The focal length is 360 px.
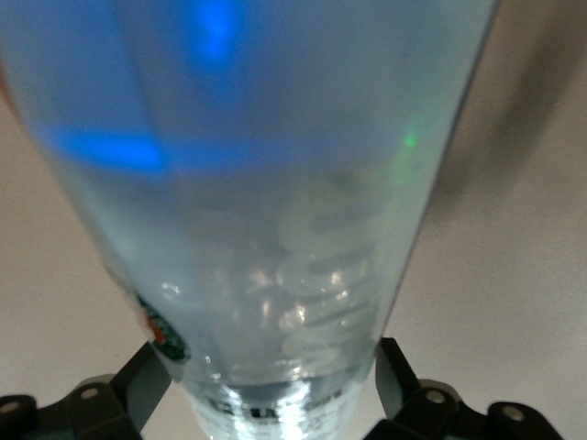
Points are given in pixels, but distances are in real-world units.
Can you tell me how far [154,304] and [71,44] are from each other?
9.5 cm

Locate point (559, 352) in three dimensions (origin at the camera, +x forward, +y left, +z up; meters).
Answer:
(0.224, -0.167, -0.082)

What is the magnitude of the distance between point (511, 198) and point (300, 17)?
0.101m

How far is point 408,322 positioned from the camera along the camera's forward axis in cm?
19.9

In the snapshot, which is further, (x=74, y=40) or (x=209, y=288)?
(x=209, y=288)

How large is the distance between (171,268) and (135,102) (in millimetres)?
63

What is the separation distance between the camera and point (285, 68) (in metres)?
0.097

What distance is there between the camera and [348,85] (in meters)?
0.101

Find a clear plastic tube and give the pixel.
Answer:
(266, 203)

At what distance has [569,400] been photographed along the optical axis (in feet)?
0.931

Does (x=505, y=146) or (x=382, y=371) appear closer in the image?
(x=505, y=146)

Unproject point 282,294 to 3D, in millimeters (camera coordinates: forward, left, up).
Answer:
(136, 5, -27)

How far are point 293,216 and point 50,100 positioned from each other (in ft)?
0.274

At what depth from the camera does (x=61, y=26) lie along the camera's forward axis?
0.303 feet

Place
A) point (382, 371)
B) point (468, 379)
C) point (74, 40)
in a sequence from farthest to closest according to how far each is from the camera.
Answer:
point (468, 379) → point (382, 371) → point (74, 40)

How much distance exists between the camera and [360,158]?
117mm

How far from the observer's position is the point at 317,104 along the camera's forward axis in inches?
4.09

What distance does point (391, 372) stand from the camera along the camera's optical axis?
0.126 m
